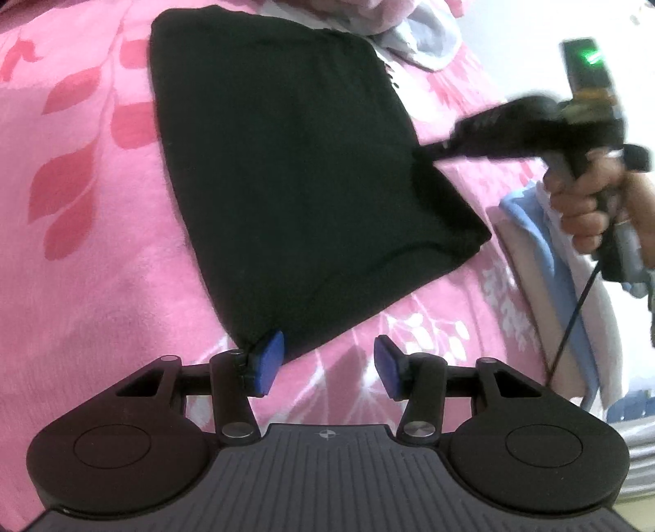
the point at (473,485) depth (from camera): 4.1 centimeters.
Euclidean the point at (470,57)–the point at (486,255): 62.8 centimeters.
relative depth the point at (486,255) wrt the point at (175,92): 11.0 centimeters.
the point at (470,57) distance to camera: 56.5 centimeters.
viewer distance to the point at (260,255): 16.3 centimeters.
the point at (400,286) camera distance: 20.5 centimeters.
point-to-point distance the point at (473,485)–the point at (287,124): 22.0 centimeters.
the point at (287,124) z distance from camera: 19.8 centimeters.
